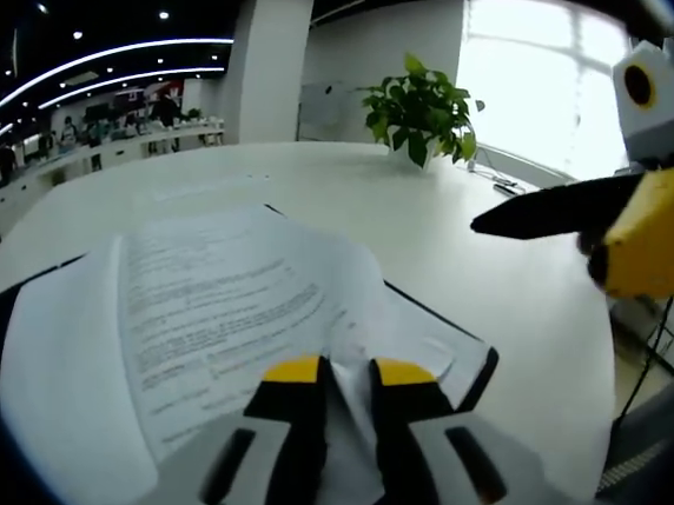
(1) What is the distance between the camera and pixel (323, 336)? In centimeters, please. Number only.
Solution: 13.7
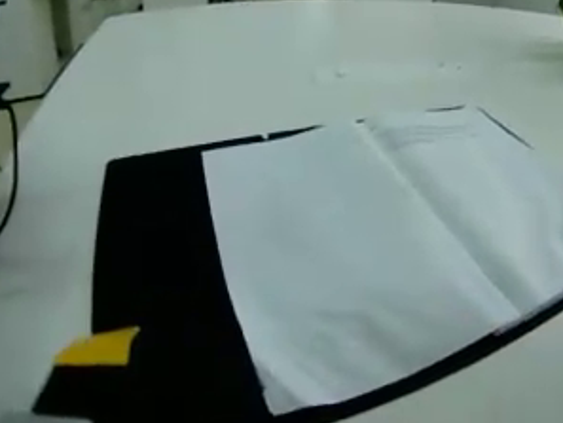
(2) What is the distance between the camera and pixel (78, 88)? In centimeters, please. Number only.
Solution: 58.7
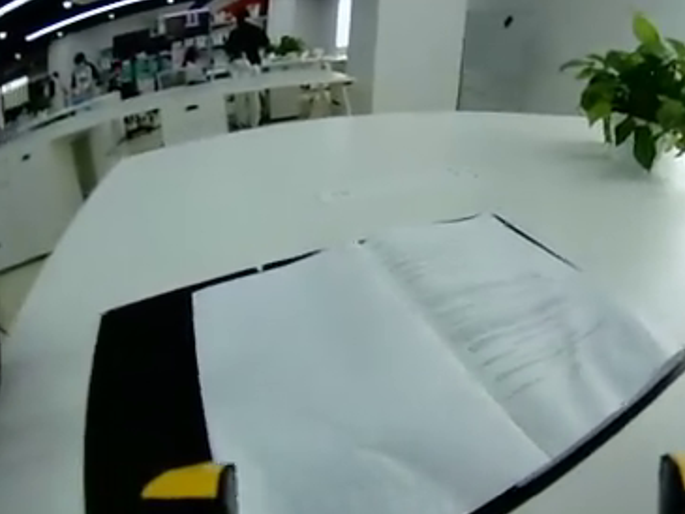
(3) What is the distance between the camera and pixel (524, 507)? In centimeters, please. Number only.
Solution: 17.4
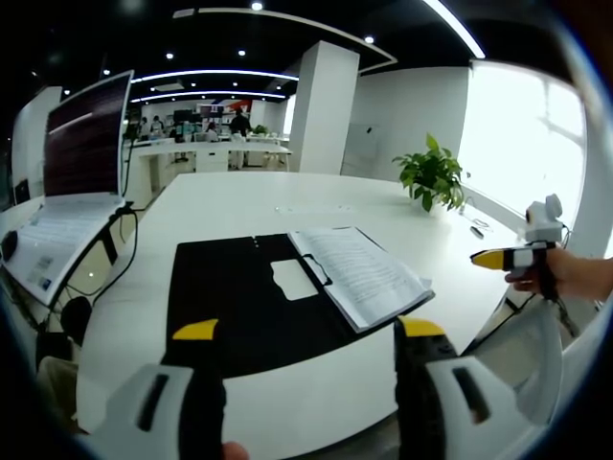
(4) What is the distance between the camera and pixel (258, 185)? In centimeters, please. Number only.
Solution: 86.5
